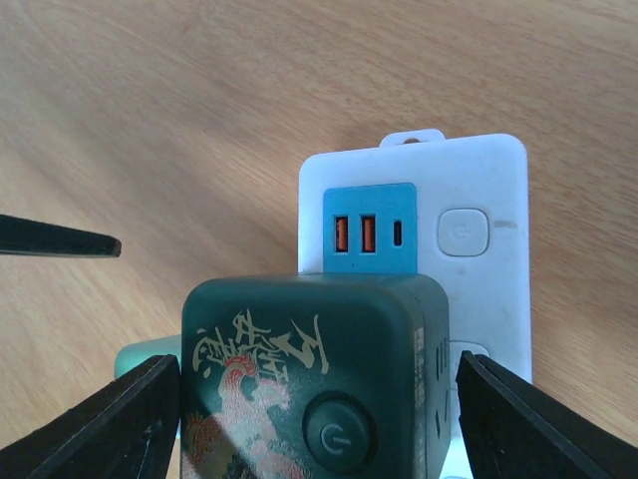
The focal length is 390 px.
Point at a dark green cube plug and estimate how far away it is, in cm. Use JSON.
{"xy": [310, 340], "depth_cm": 7.8}
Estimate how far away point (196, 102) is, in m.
0.212
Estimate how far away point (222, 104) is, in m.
0.204
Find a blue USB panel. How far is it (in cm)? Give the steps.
Position in the image: (368, 230)
Edge pixels: (323, 228), (416, 228)
Size in the image = 416 - 323 = 93 px
Real size ≈ 3.3 cm
Distance from the camera = focal length * real size / size in the image = 390 * 3.3 / 93 = 13.8 cm
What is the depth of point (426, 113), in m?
0.160
